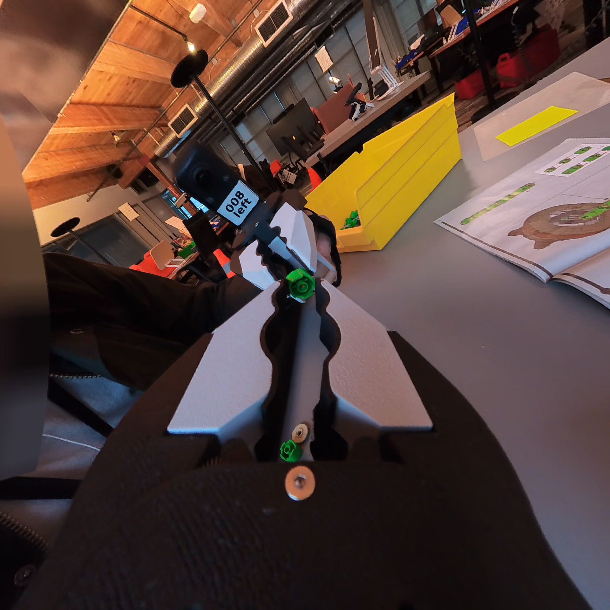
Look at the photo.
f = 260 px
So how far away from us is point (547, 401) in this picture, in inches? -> ~5.9 inches
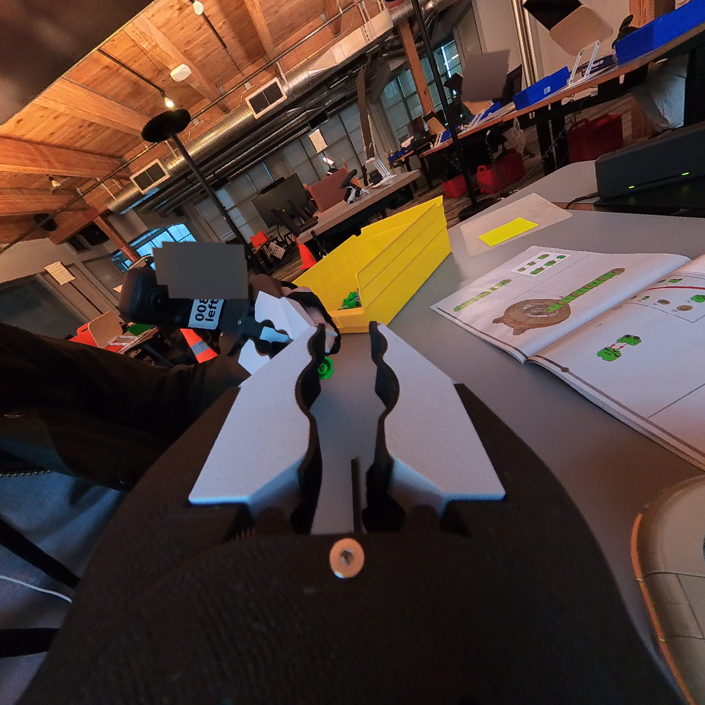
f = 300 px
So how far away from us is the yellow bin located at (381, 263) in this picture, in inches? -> ~17.0 inches
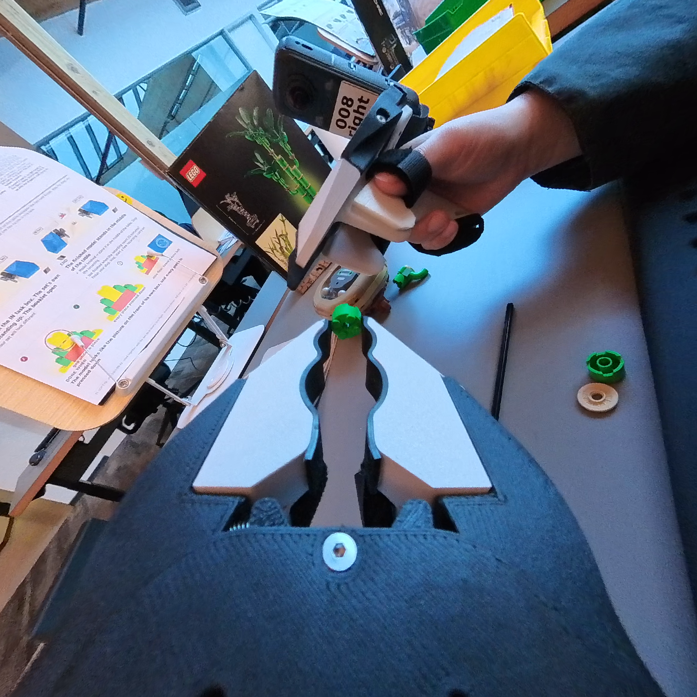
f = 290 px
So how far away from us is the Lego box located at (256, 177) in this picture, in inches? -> ~17.7 inches
